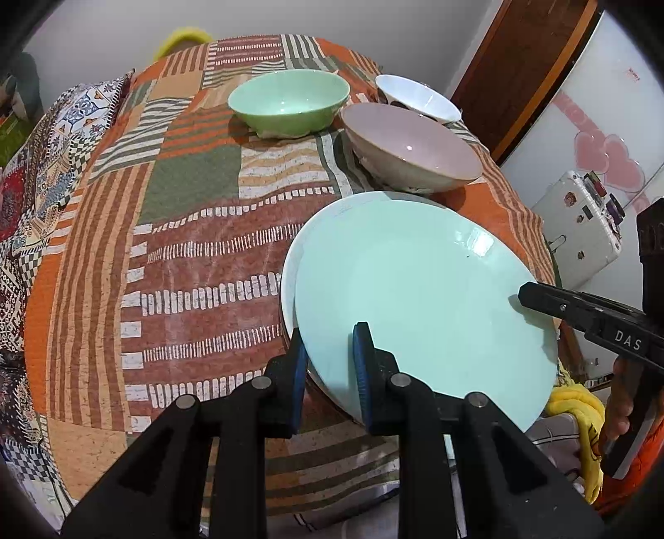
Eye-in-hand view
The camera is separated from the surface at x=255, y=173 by 22.7 centimeters.
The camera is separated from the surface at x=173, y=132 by 25.5 centimeters.
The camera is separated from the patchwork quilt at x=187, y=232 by 19.2 centimeters.
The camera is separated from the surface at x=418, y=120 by 27.0 centimeters.
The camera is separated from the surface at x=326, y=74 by 27.0 centimeters.
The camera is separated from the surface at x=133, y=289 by 16.2 centimeters.
